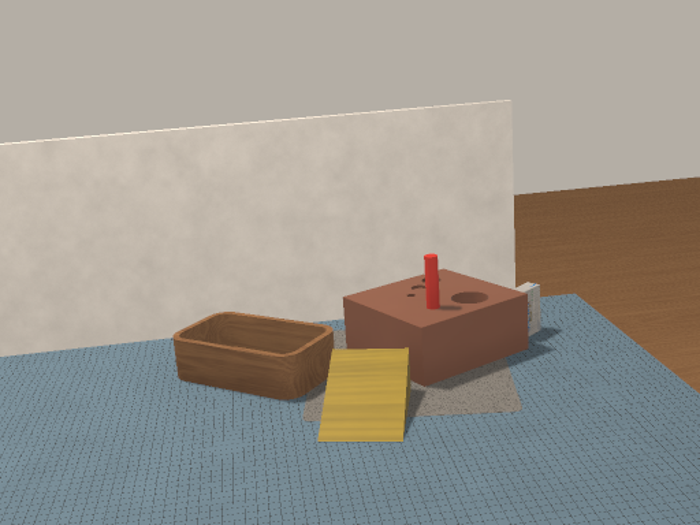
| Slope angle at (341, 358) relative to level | 21 degrees |
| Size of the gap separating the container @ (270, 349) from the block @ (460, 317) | 4.6cm |
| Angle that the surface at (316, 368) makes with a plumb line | 0 degrees |
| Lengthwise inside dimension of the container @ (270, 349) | 18.1cm |
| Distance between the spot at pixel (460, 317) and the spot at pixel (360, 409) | 18.7cm |
